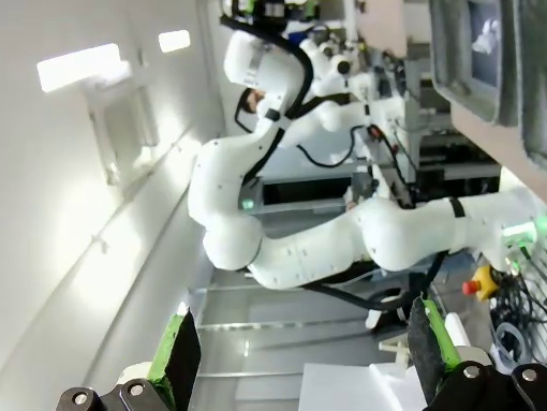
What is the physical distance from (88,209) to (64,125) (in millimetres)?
550

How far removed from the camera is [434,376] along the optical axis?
0.104m

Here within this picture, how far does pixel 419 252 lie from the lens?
2.479ft

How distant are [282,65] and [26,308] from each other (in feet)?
5.572

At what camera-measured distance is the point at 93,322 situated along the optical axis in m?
2.186

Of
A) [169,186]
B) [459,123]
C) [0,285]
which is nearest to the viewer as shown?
[459,123]

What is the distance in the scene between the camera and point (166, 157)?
361.0 centimetres

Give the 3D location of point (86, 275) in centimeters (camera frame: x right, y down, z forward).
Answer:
(-113.7, 41.9, 219.1)

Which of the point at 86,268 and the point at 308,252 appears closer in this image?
the point at 308,252

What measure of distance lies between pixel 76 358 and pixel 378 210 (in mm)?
1968

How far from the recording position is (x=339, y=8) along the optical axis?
5.323m

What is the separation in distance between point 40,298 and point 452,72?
201.6 centimetres

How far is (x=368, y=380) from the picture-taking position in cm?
122.0

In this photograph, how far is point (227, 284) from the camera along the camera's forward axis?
4.307 meters

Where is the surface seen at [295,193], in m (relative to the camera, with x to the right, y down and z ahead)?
(0.302, -0.163, 5.446)

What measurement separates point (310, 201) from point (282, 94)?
184.62 inches

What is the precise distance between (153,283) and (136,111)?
1.421 meters

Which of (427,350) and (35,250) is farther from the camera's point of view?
(35,250)

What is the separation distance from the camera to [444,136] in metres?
2.157

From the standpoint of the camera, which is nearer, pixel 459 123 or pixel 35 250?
pixel 459 123

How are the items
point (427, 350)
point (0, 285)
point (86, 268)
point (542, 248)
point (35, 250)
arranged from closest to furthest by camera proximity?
point (427, 350)
point (542, 248)
point (0, 285)
point (35, 250)
point (86, 268)

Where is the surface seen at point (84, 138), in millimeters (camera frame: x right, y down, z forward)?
(-1212, -427, 2309)

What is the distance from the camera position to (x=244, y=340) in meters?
3.592
